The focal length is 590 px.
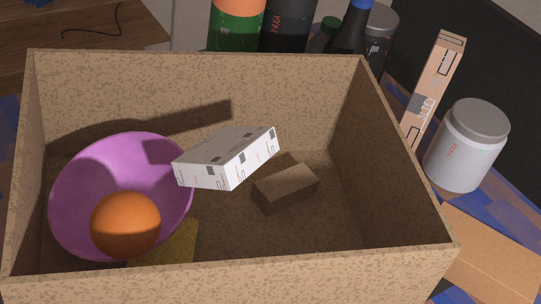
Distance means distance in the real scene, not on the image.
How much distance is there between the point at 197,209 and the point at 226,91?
15.3 centimetres

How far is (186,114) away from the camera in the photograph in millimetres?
753

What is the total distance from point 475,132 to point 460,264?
17.8 centimetres

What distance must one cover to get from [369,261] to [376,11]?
462mm

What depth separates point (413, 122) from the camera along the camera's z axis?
0.818 m

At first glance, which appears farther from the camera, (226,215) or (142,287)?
(226,215)

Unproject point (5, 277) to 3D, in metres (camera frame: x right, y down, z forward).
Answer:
(-0.203, 0.096, 0.448)

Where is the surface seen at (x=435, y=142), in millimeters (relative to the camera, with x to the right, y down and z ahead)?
(234, -14, 829)

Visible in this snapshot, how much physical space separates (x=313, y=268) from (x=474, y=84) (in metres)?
0.725

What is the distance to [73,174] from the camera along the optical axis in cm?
67.3

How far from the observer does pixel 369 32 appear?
843mm

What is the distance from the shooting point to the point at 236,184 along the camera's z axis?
1.930 ft

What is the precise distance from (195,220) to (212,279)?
0.202 m

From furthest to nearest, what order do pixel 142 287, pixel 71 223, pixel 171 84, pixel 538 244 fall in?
pixel 538 244, pixel 171 84, pixel 71 223, pixel 142 287

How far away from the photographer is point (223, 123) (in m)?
0.777

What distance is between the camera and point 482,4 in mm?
1046

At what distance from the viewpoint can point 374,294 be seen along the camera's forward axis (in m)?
0.580

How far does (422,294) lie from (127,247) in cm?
30.1

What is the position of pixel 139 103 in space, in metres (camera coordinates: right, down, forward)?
(-0.162, -0.060, 0.723)

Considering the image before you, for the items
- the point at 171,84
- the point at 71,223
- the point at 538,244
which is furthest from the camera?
the point at 538,244

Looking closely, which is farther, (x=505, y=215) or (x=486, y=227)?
(x=505, y=215)

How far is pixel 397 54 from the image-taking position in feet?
4.112
